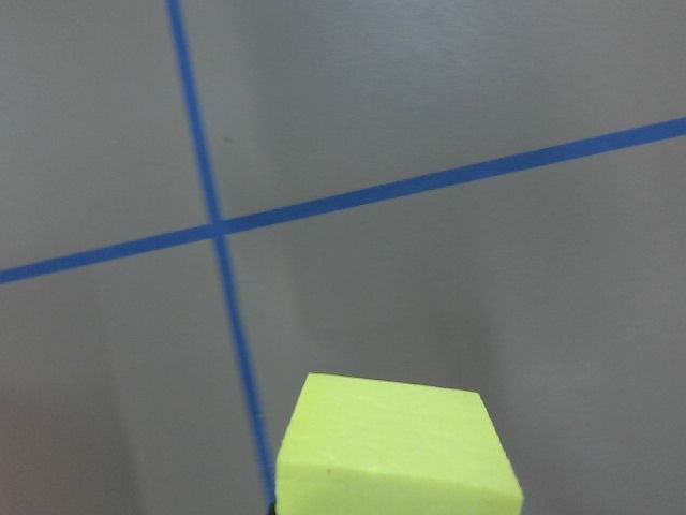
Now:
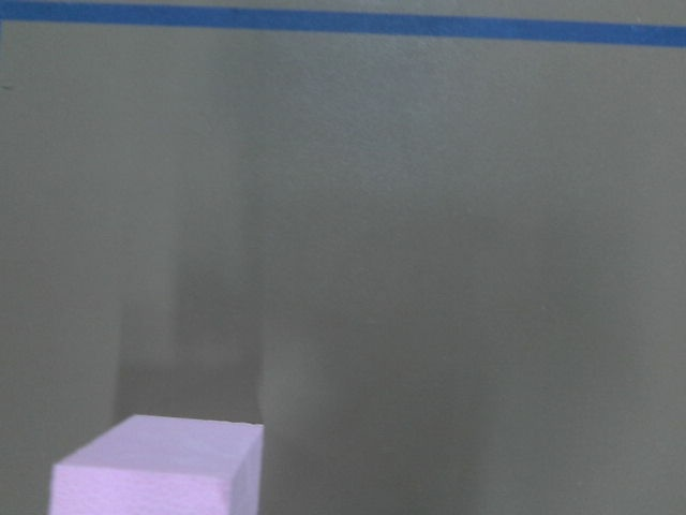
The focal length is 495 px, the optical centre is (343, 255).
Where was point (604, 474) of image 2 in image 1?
out of view
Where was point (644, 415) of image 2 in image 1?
out of view
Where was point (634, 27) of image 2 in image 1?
out of view
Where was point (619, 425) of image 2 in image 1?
out of view
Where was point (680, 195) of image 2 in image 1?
out of view
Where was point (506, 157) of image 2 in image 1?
out of view
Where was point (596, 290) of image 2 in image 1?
out of view
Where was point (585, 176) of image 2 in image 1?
out of view
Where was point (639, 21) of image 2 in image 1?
out of view
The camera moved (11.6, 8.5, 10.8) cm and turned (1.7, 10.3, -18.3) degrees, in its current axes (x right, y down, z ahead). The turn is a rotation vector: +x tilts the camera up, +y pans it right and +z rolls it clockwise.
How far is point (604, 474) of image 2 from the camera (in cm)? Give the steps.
In image 1: out of view, so can't triangulate
Depth ~ 22.3 cm
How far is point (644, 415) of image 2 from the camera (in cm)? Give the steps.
In image 1: out of view, so can't triangulate
Depth ~ 22.4 cm
